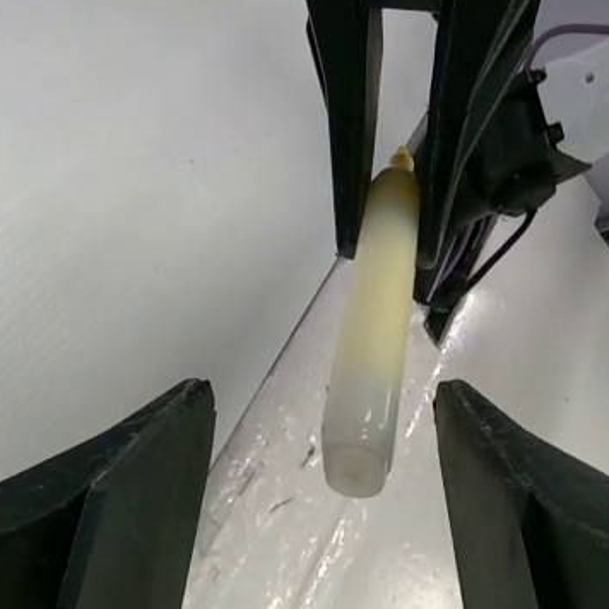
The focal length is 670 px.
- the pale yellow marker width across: 13 mm.
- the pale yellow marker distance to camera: 128 mm.
